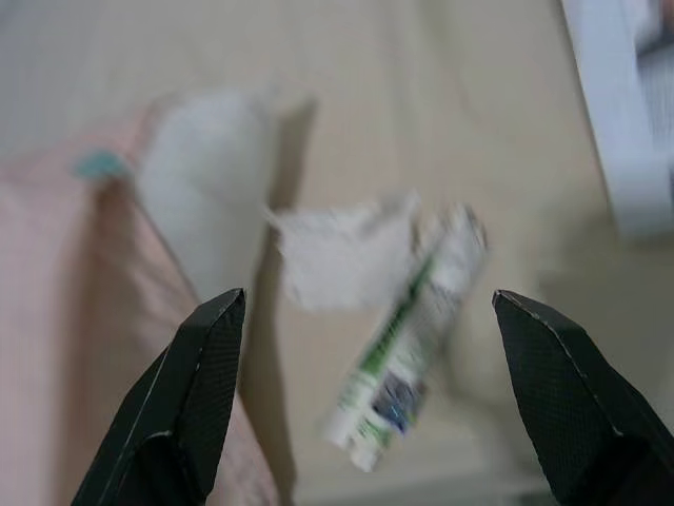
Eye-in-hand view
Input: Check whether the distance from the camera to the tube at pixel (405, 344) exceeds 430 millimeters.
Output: No.
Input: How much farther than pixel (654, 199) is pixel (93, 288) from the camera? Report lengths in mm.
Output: 62
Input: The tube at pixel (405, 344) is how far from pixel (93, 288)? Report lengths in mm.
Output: 166
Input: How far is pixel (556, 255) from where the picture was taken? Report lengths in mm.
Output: 188
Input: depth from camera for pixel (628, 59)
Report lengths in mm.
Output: 159
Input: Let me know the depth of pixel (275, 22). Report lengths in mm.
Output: 358
